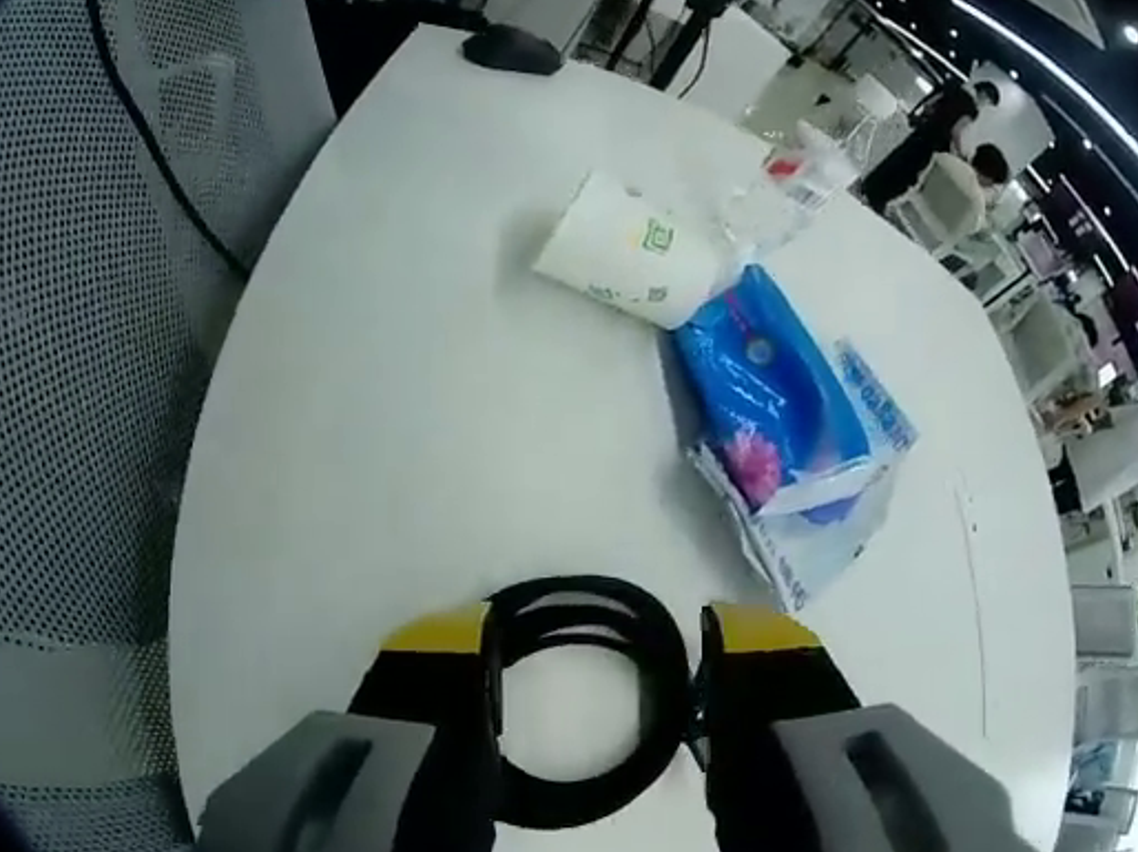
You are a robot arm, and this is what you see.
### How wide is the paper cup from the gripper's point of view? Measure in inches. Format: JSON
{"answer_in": 2.1}

